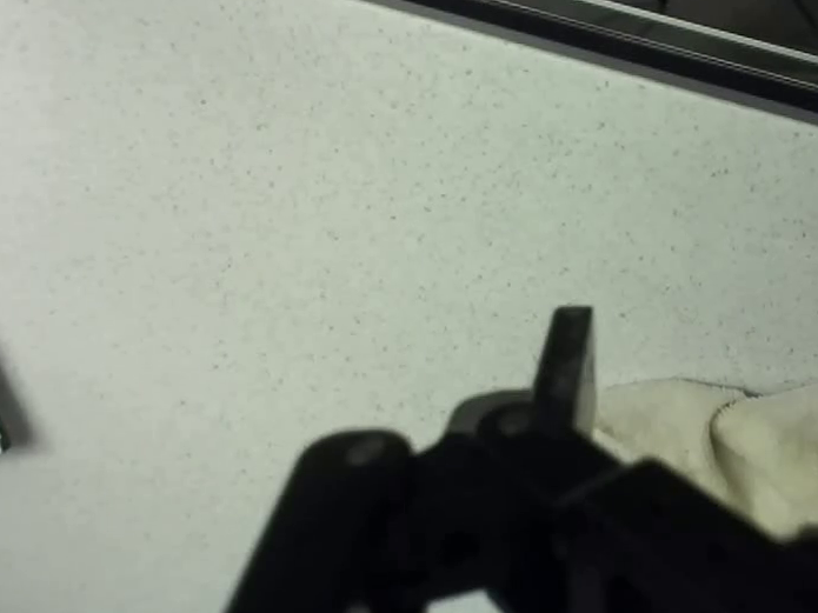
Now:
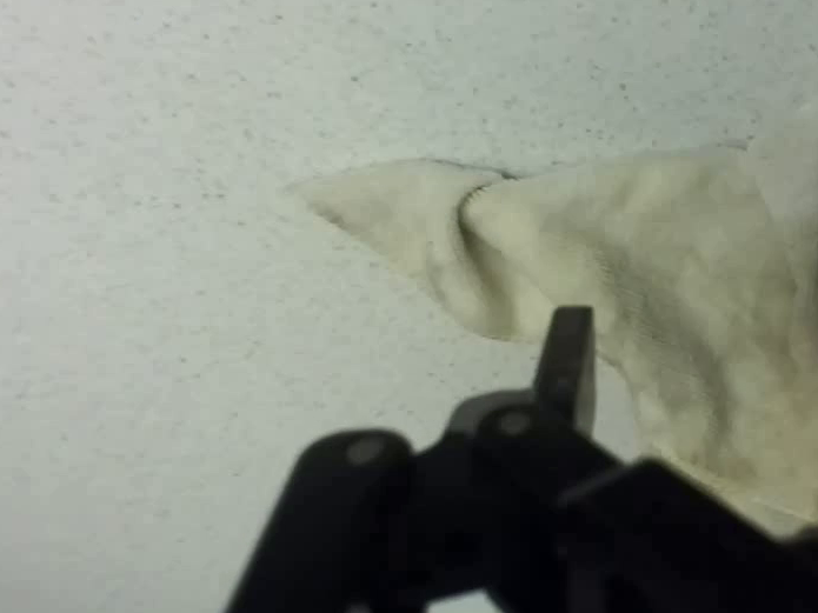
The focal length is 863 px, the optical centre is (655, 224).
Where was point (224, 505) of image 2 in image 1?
out of view
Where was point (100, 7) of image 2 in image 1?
[431, 265]
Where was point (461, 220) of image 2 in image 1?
[712, 432]
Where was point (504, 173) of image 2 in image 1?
[745, 391]
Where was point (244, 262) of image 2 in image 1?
hidden
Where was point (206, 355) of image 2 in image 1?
hidden
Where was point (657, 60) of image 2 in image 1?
out of view
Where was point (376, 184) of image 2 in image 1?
[636, 399]
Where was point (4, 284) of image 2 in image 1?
hidden
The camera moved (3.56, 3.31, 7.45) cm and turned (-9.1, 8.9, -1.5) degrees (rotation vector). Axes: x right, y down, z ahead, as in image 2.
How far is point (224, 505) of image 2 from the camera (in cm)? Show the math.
Same point in image 1: out of view, so can't triangulate
Depth by eye: about 44.7 cm
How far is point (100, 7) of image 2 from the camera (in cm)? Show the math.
Same point in image 1: (431, 265)
Lens distortion: small
Corrected for the turn = (431, 265) rotated by (9.1, -8.9, 1.5) degrees = (279, 118)
Parallax in x = 279 - 100 = 179 px
Pixels from centre = 279 - 655 = -376 px
Depth = (focal length * move right - pixels from centre * move ahead) / parallax = (863 * 3.56 - (-376) * 7.45) / 179 = (3072.28 - (-2801.2)) / 179 = 5873.48 / 179 = 32.8 cm
